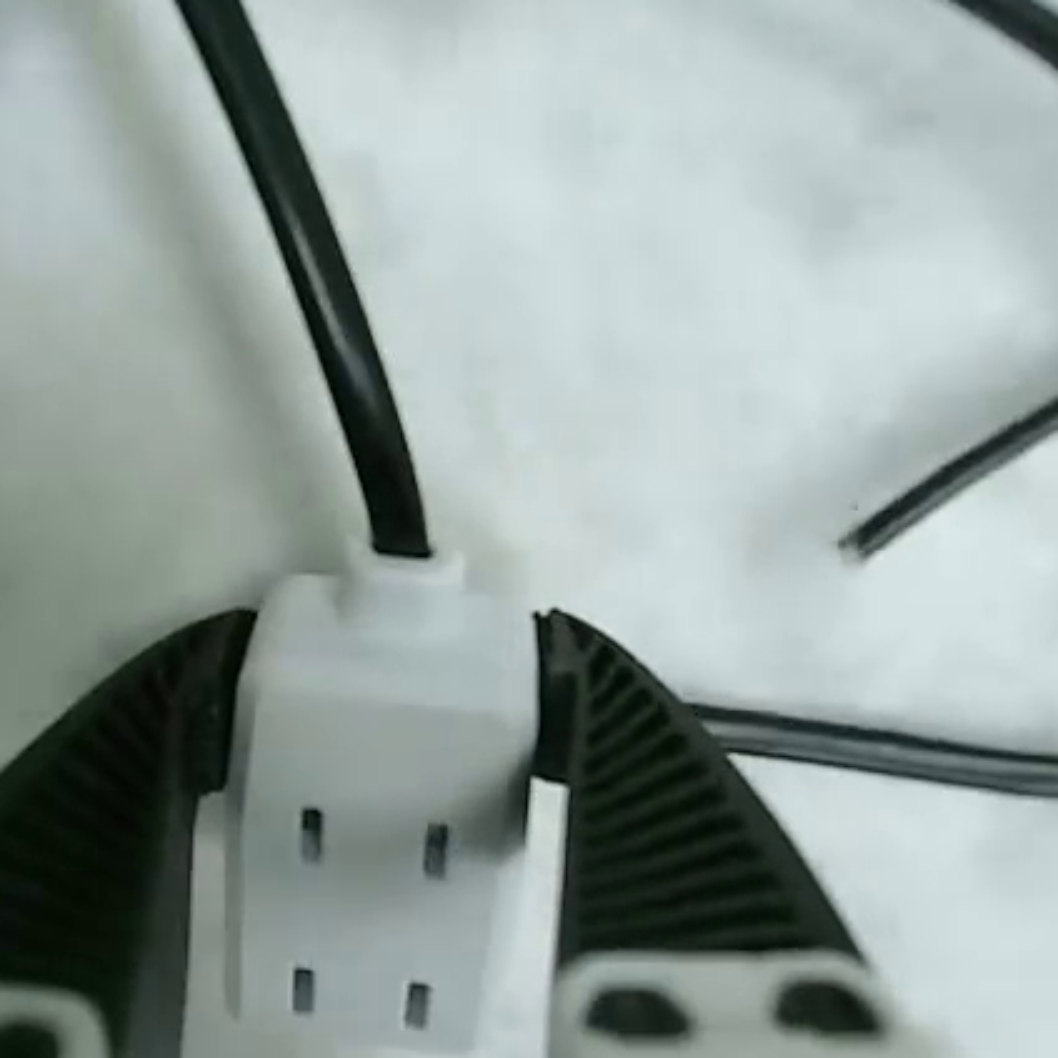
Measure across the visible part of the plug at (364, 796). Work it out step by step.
True span ≈ 3.1 cm
Endpoints: (228, 783), (527, 813)
Span in the image = √((527 - 228)² + (813 - 783)²) = 301 px
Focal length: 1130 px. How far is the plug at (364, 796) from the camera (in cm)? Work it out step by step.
Distance = focal length × true span / span in the image = 1130 × 3.1 / 301 = 11.6 cm
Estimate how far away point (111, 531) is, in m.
0.137
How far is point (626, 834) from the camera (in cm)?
9.3
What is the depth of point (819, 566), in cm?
13.2
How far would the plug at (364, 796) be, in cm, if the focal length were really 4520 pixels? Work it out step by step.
Distance = focal length × true span / span in the image = 4520 × 3.1 / 301 = 46.6 cm
